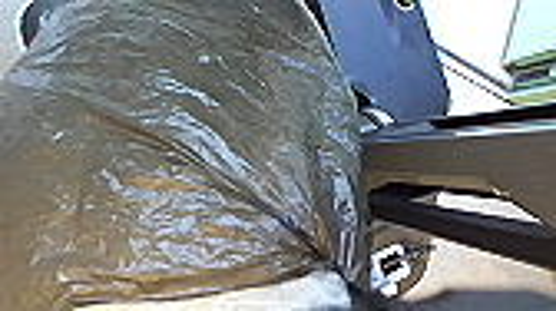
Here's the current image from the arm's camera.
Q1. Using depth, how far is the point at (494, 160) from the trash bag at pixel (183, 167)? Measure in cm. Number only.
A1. 15.3

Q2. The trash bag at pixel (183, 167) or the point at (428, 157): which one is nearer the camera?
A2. trash bag at pixel (183, 167)

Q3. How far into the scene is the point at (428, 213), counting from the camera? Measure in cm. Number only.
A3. 21.0

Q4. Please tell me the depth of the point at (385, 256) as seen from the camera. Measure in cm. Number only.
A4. 48.8

